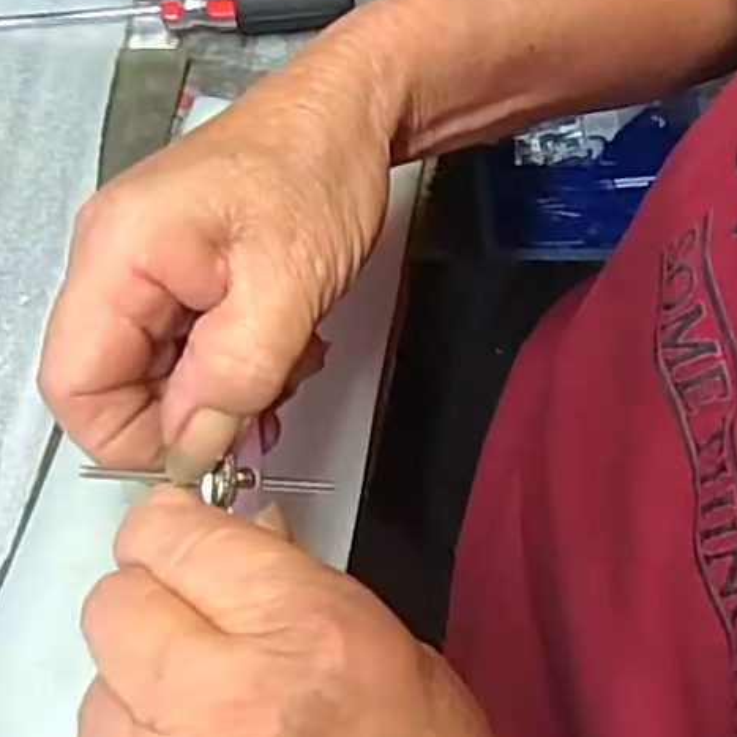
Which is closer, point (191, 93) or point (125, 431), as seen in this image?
point (125, 431)

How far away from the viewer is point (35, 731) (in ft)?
0.833

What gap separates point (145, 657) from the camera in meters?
0.165

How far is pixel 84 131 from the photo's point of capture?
0.340 metres

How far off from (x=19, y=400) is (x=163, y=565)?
0.449 feet

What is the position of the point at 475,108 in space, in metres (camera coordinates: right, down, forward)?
(0.031, -0.074, 0.249)

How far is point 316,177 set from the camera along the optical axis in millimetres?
196

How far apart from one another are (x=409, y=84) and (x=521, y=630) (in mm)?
196

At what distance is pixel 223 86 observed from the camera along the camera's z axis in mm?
361

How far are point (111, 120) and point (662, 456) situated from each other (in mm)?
240

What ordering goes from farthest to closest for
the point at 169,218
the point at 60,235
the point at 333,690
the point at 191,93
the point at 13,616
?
the point at 191,93 → the point at 60,235 → the point at 13,616 → the point at 169,218 → the point at 333,690

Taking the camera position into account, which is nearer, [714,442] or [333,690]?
[333,690]

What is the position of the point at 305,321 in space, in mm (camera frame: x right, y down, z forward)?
(-13, -11, 195)

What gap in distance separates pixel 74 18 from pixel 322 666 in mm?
306

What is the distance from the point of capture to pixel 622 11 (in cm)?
25.3

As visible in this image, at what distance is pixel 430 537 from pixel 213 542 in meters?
0.288

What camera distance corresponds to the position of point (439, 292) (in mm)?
468

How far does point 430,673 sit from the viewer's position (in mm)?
166

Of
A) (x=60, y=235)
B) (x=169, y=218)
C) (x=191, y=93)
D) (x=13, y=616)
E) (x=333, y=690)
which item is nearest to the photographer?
(x=333, y=690)

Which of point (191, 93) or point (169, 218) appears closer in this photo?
point (169, 218)

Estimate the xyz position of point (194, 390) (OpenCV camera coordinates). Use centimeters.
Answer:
(-3.6, 0.4, 19.4)

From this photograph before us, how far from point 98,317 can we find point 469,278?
30.1cm

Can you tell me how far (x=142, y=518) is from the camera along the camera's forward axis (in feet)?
0.624
